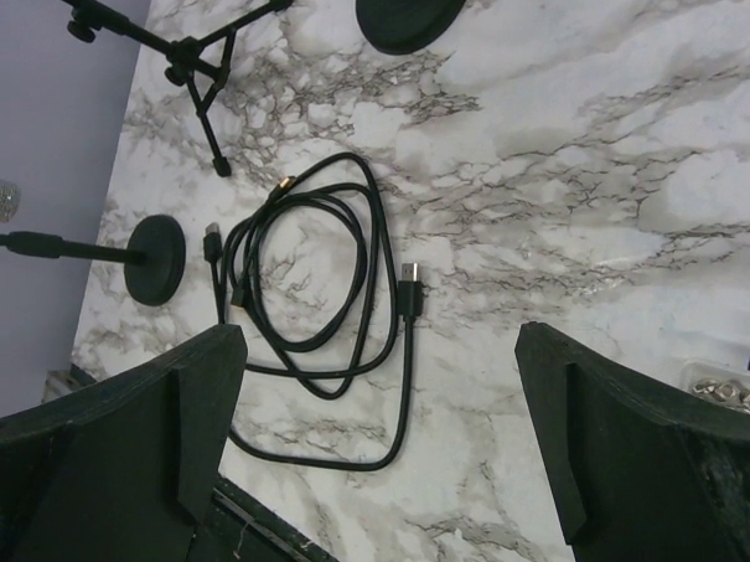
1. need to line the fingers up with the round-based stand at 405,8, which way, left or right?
right
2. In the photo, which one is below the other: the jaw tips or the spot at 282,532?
the spot at 282,532
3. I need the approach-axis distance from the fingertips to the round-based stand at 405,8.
about 13 inches
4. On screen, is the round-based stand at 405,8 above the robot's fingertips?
yes
